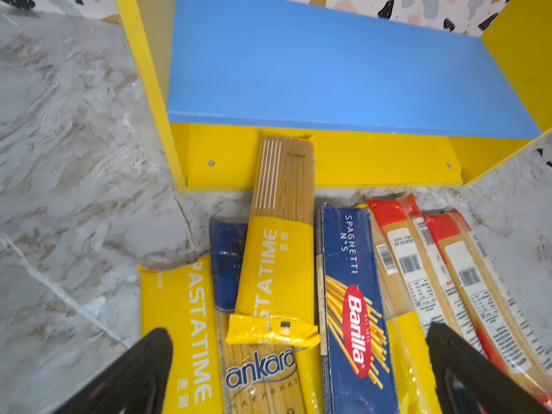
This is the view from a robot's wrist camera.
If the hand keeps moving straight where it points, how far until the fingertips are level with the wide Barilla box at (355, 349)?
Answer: 11.4 centimetres.
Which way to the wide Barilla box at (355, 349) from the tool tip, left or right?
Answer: Right.
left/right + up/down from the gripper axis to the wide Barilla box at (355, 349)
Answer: Right by 6.0 centimetres; down by 16.8 centimetres.
